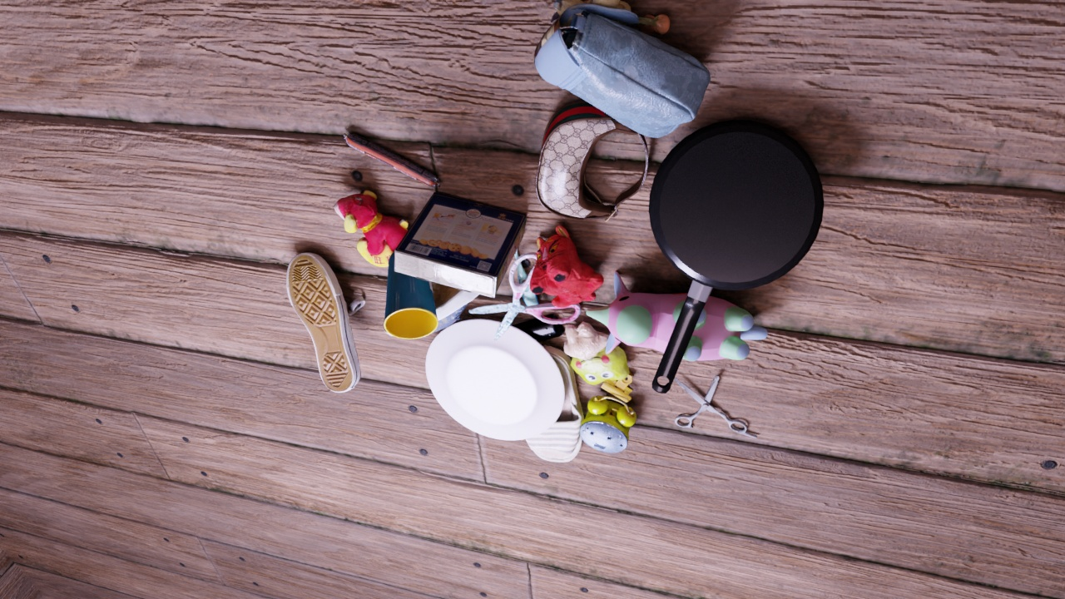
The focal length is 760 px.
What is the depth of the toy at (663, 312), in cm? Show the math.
Edges: (586, 312), (748, 353)
Actual size ≈ 23.2 cm
Apparent size = sqrt((748 - 586)^2 + (353 - 312)^2) = 167 px
Depth = focal length * actual size / apparent size = 760 * 23.2 / 167 = 105.6 cm
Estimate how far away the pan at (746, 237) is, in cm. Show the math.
Edges: (653, 380), (822, 214)
Actual size ≈ 28.8 cm
Apparent size = sqrt((822 - 653)^2 + (380 - 214)^2) = 237 px
Depth = focal length * actual size / apparent size = 760 * 28.8 / 237 = 92.4 cm
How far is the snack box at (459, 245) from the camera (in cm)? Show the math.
Edges: (408, 229), (512, 258)
Actual size ≈ 14.9 cm
Apparent size = sqrt((512 - 408)^2 + (258 - 229)^2) = 108 px
Depth = focal length * actual size / apparent size = 760 * 14.9 / 108 = 104.9 cm
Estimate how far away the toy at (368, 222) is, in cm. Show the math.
Edges: (338, 199), (395, 248)
Actual size ≈ 11.3 cm
Apparent size = sqrt((395 - 338)^2 + (248 - 199)^2) = 75 px
Depth = focal length * actual size / apparent size = 760 * 11.3 / 75 = 114.5 cm
